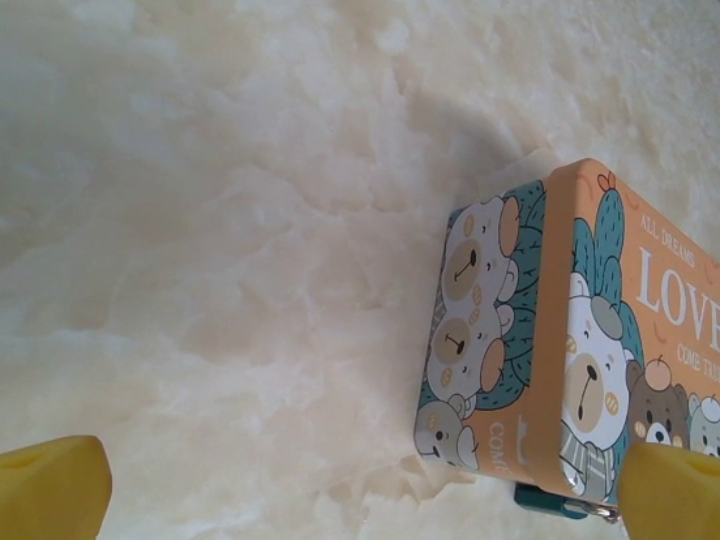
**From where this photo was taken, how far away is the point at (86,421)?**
0.150 metres.

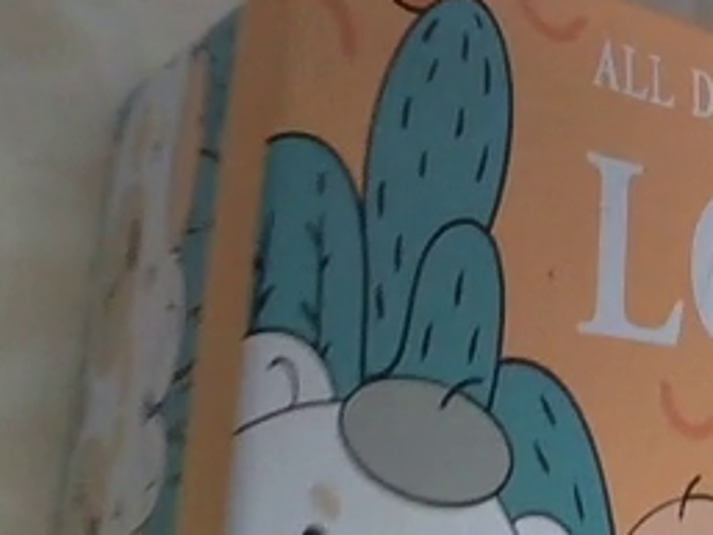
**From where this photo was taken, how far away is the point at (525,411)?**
0.136 metres.

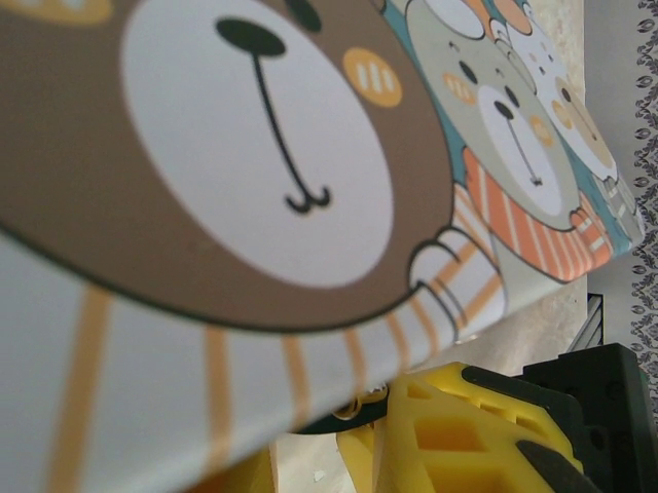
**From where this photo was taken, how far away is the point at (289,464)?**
0.186 metres.

